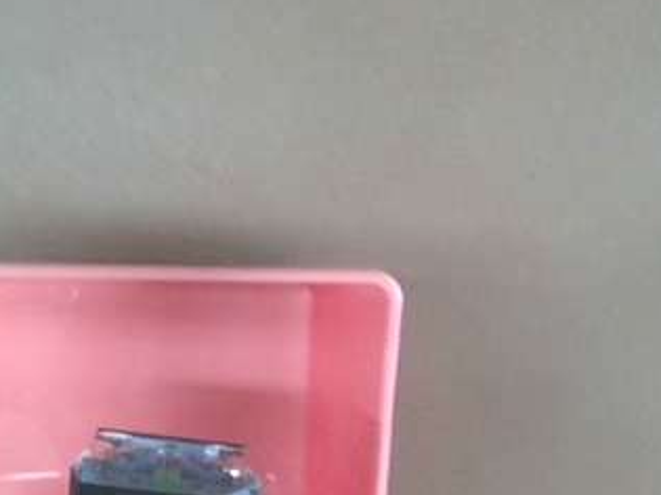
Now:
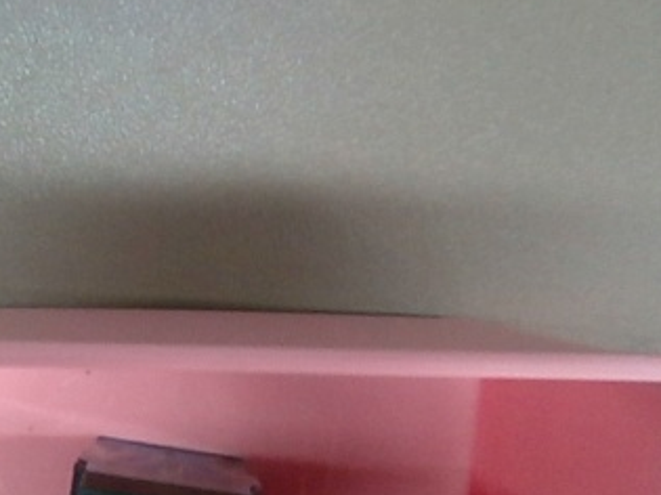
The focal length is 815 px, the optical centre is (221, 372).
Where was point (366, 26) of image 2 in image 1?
[227, 86]
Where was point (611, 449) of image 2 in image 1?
[362, 333]
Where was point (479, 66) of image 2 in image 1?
[299, 110]
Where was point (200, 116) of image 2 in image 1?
[125, 142]
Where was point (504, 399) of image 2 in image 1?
[322, 319]
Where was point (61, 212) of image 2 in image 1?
[38, 204]
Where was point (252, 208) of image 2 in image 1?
[160, 200]
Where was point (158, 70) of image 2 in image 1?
[98, 114]
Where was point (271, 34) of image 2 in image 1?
[168, 91]
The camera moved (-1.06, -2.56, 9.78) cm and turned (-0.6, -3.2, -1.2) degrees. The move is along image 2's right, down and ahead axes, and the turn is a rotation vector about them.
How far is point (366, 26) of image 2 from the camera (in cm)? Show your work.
Match in image 1: (227, 86)
Lens distortion: small
With the camera's turn undone = (227, 86) rotated by (0.6, 3.2, 1.2) degrees = (279, 76)
Parallax in x = 279 - 366 = -87 px
Pixels from centre = 279 - 221 = 58 px
Depth = (focal length * move right - pixels from centre * move ahead) / parallax = (815 * (-1.06) - 58 * 9.78) / (-87) = (-863.9 - 567.24) / (-87) = -1431.14 / (-87) = 16.4 cm
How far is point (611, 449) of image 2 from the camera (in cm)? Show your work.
Match in image 1: (362, 333)
Lens distortion: small
With the camera's turn undone = (362, 333) rotated by (0.6, 3.2, 1.2) degrees = (410, 327)
Parallax in x = 410 - 611 = -201 px
Pixels from centre = 410 - 221 = 189 px
Depth = (focal length * move right - pixels from centre * move ahead) / parallax = (815 * (-1.06) - 189 * 9.78) / (-201) = (-863.9 - 1848.42) / (-201) = -2712.32 / (-201) = 13.5 cm
